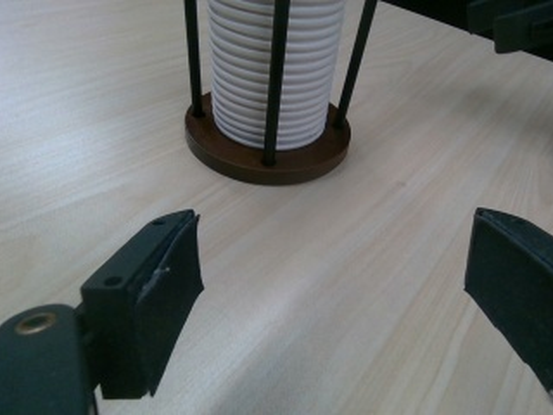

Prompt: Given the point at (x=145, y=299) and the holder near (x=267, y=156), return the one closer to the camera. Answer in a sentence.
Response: I'd say the point at (x=145, y=299).

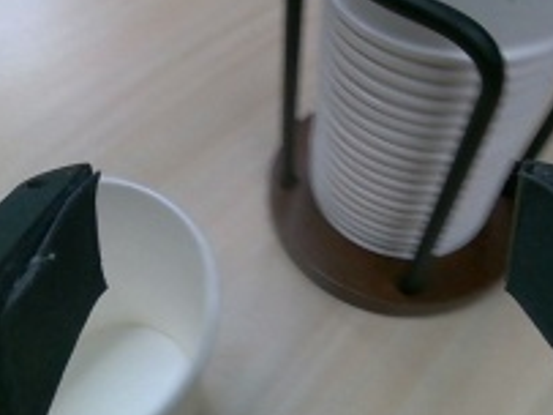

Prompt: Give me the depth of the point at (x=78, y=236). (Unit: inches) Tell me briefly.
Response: Close to 3.5 in.

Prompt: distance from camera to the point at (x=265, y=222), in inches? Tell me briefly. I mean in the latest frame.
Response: Depth: 9.8 in.

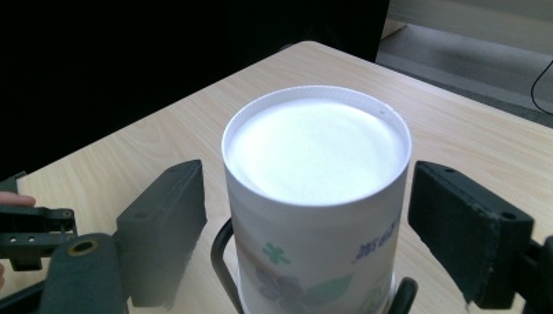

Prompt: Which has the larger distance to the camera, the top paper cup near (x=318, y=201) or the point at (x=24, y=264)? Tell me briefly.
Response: The point at (x=24, y=264).

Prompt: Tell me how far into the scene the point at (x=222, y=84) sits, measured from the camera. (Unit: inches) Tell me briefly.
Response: Roughly 19.8 in from the viewpoint.

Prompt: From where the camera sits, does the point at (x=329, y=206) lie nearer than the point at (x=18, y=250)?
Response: Yep

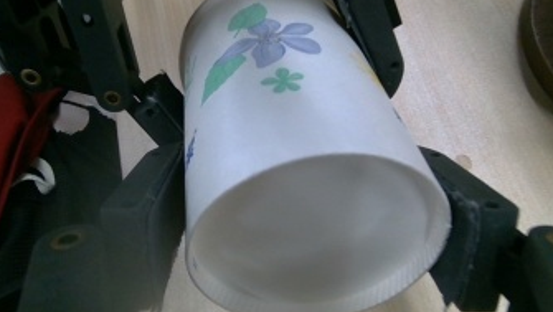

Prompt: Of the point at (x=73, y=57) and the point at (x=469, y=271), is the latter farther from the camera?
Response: Nope

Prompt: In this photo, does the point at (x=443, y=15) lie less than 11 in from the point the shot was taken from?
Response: Yep

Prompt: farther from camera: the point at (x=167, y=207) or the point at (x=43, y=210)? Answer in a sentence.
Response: That's the point at (x=43, y=210).

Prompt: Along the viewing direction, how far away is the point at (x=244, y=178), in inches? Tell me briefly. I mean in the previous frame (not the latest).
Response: Depth: 3.1 in.

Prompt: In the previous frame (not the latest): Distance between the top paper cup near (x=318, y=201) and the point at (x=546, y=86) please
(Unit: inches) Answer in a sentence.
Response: I'd say 70.7 in.

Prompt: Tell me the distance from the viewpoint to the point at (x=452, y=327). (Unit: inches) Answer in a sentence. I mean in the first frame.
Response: It's roughly 6.3 in from the lens.

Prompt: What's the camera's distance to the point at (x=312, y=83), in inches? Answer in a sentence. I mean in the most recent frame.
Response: I'd estimate 2.5 in.

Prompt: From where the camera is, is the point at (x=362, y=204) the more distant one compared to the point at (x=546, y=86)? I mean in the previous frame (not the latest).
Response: Nope

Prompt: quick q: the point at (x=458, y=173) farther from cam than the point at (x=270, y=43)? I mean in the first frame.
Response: Yep

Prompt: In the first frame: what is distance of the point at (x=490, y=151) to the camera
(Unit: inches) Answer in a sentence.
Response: The camera is 10.9 in from the point at (x=490, y=151).

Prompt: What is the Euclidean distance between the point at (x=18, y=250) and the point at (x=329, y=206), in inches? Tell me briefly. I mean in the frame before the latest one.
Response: Roughly 9.3 in.

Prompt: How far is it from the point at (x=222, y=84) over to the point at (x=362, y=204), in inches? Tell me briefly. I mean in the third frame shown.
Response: About 18.3 in apart.

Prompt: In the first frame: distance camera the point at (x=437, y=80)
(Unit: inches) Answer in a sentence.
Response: I'd estimate 14.3 in.

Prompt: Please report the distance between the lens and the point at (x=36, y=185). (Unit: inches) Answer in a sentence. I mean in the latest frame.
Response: The camera is 9.9 in from the point at (x=36, y=185).

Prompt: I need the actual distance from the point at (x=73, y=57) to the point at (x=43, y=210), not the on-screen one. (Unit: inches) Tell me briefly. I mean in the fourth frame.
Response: Best guess: 7.7 in.

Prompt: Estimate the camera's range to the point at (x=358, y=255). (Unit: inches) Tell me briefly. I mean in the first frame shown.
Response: 7.3 in from the camera.

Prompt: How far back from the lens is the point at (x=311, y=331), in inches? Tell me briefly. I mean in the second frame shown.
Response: Somewhere near 8.8 in.

